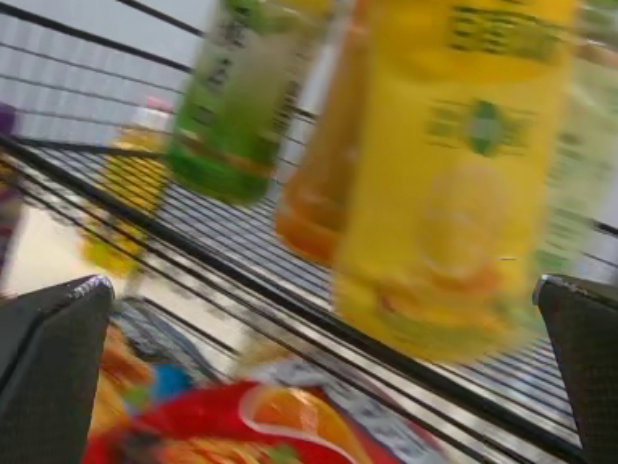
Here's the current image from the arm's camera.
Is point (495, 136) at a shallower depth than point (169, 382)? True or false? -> True
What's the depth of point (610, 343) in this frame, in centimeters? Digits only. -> 8.4
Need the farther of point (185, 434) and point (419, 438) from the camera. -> point (419, 438)
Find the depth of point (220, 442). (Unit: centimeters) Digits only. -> 23.4
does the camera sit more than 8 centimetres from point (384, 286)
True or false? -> True
